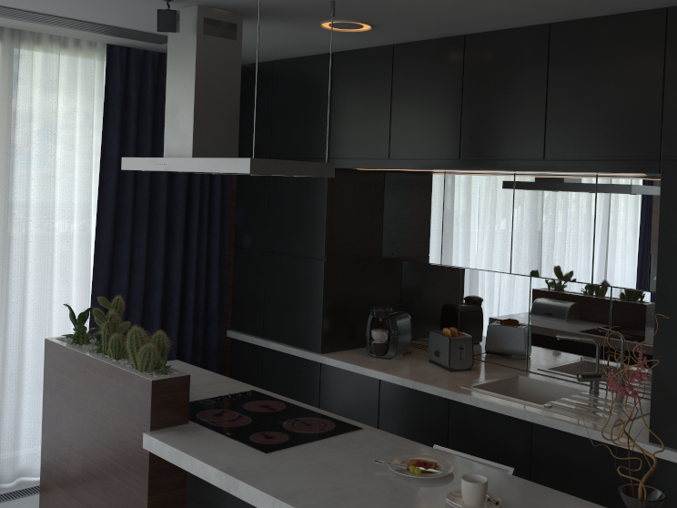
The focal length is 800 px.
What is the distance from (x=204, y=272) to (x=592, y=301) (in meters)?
2.52

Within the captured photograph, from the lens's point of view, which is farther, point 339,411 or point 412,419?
point 339,411

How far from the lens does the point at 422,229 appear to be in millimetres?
4838

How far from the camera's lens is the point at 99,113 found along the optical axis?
190 inches

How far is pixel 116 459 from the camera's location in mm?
3494

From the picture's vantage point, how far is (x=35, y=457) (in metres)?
4.80

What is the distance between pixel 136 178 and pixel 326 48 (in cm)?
145

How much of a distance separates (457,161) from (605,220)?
790 millimetres

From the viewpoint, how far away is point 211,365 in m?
5.52

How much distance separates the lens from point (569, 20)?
3.52 meters

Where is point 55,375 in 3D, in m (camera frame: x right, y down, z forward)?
(-1.34, 0.57, 3.94)

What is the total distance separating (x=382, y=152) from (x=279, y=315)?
52.4 inches

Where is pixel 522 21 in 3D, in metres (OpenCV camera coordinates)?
(0.84, -1.06, 3.59)

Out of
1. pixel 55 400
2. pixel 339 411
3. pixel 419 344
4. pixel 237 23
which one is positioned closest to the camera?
pixel 237 23

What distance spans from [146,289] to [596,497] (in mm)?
2981

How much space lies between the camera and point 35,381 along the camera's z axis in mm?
4775

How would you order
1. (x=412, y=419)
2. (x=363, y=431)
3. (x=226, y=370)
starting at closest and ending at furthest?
(x=363, y=431)
(x=412, y=419)
(x=226, y=370)

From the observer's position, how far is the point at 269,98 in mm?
5135

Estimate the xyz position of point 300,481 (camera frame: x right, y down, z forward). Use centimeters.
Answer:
(-13, 77, 280)

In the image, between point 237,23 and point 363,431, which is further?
point 237,23

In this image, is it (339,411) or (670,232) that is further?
(339,411)

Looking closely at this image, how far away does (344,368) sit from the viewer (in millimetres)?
4639

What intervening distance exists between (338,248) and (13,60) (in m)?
2.12
